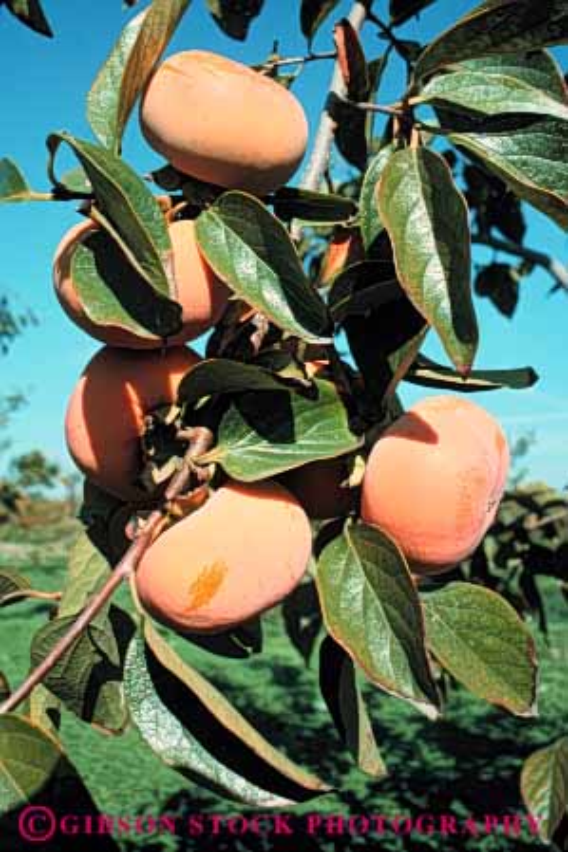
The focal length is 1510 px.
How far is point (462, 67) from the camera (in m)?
0.672
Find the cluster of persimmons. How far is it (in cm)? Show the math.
Location: (145, 376)
Edges: (151, 80), (304, 570)
Size in the image = √((304 − 151)² + (570 − 80)²) = 513 px
Real size ≈ 21.8 cm
Distance = focal length × real size ÷ size in the image = 1510 × 21.8 ÷ 513 = 64.2 cm
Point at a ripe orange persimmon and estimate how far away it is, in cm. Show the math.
Location: (437, 481)
Edges: (413, 570), (458, 397)
Size in the image = √((458 − 413)² + (570 − 397)²) = 179 px
Real size ≈ 7.6 cm
Distance = focal length × real size ÷ size in the image = 1510 × 7.6 ÷ 179 = 64.1 cm
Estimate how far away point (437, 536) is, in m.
0.640
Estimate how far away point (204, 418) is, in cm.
66.2
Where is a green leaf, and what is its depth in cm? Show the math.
Location: (432, 245)
Edges: (405, 148), (466, 372)
Size in the image = √((466 − 405)² + (372 − 148)²) = 232 px
Real size ≈ 9.3 cm
Distance = focal length × real size ÷ size in the image = 1510 × 9.3 ÷ 232 = 60.5 cm
